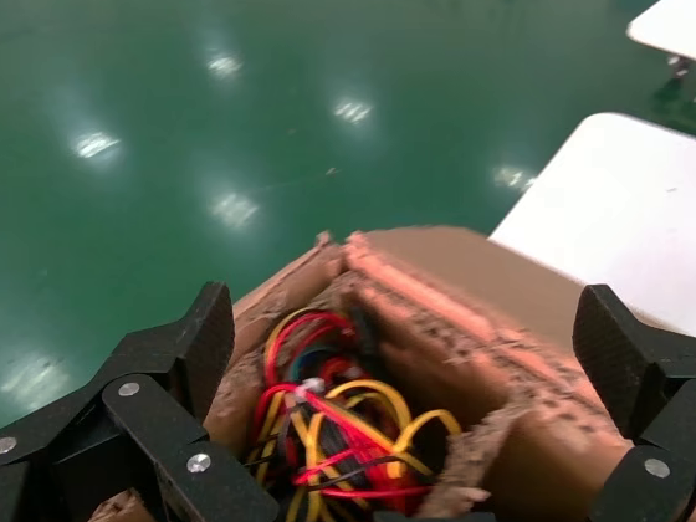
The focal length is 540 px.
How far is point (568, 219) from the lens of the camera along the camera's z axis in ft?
2.11

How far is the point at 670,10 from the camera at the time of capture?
1121 mm

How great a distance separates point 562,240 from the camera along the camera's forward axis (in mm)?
621

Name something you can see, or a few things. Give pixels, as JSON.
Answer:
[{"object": "power supply", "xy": [339, 423]}]

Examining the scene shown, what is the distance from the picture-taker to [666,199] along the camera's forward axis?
0.68 metres

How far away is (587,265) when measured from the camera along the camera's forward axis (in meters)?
0.60

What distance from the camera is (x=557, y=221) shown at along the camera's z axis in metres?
0.64

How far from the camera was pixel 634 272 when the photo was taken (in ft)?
1.97
